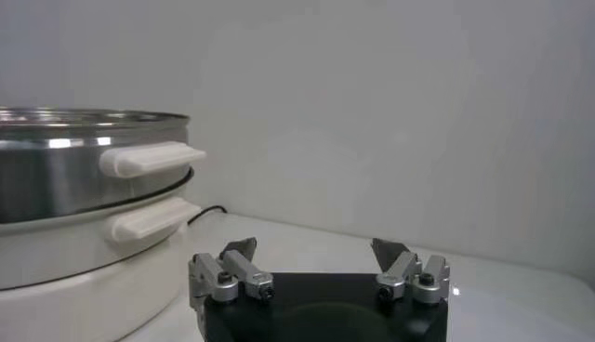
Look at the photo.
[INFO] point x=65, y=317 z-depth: 260 millimeters
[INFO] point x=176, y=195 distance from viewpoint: 336 millimeters
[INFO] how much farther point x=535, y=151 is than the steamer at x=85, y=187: 227 millimeters
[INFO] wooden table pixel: not found
